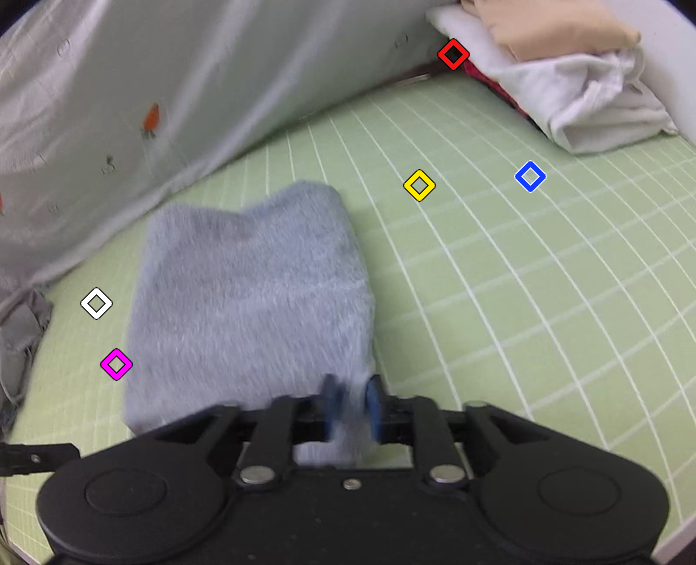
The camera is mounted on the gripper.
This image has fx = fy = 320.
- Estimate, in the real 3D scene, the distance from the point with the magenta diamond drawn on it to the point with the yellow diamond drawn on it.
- roughly 45.1 centimetres
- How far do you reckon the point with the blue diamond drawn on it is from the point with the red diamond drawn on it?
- roughly 29.0 centimetres
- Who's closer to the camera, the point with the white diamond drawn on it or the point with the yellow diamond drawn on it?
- the point with the yellow diamond drawn on it
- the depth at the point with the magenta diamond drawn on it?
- roughly 34.6 centimetres
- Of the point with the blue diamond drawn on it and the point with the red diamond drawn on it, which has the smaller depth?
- the point with the blue diamond drawn on it
